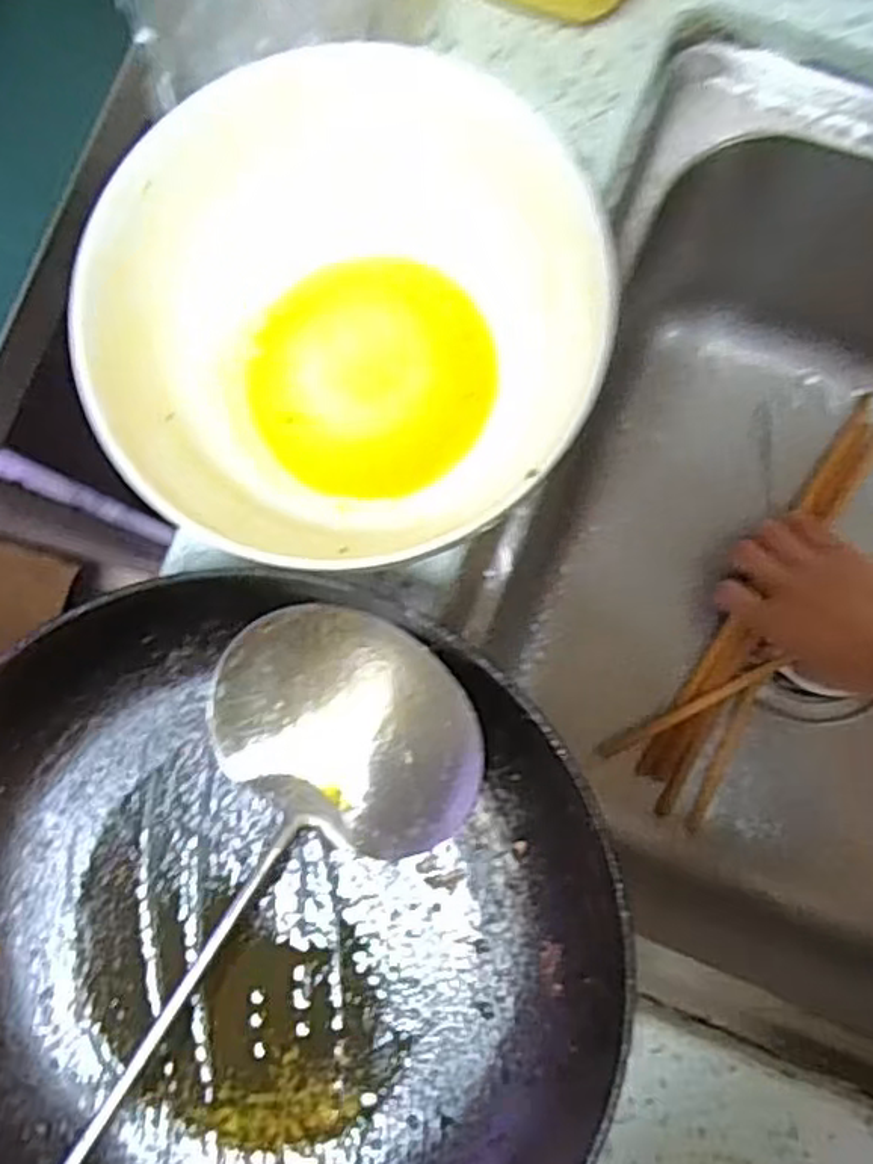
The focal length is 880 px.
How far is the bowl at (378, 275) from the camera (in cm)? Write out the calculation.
Opposite edges: (69, 299), (619, 299)
Actual size ≈ 20.3 cm
Apparent size = 619 − 69 = 550 px
Distance from the camera = focal length × actual size / apparent size = 880 × 20.3 / 550 = 32.5 cm
